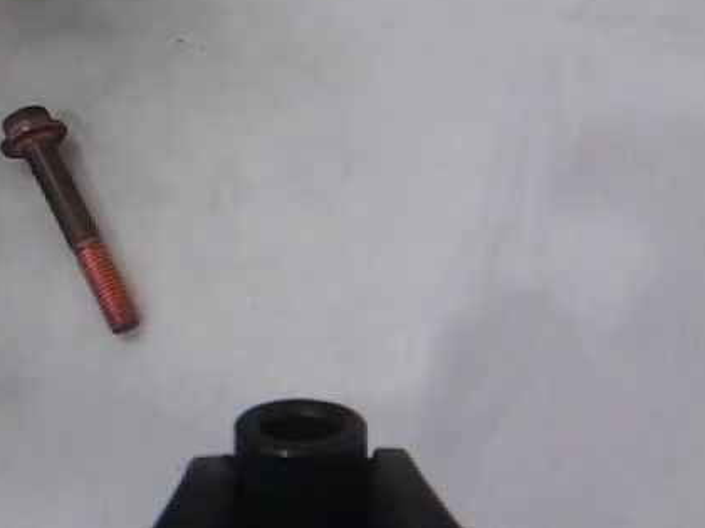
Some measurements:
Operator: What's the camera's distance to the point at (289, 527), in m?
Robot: 0.100 metres
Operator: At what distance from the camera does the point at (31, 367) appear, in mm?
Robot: 242 millimetres
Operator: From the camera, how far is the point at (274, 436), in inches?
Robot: 4.5 inches
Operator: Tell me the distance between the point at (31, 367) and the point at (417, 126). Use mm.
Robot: 140 millimetres
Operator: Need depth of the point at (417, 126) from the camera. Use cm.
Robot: 26.0 centimetres
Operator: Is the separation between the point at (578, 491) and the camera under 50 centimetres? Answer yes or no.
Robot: yes
